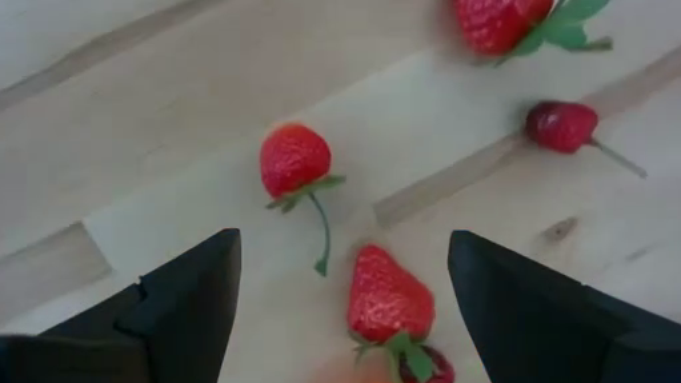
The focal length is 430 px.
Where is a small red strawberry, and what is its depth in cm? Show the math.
Pixel: (391, 300)
Opposite edges: (350, 290), (433, 304)
Size in the image = sqrt((433 - 350)^2 + (304 - 290)^2) = 84 px
Actual size: about 2.9 cm
Depth = focal length * actual size / size in the image = 430 * 2.9 / 84 = 14.8 cm
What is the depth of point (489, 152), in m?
0.168
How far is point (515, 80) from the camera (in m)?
0.164
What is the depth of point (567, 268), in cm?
18.3
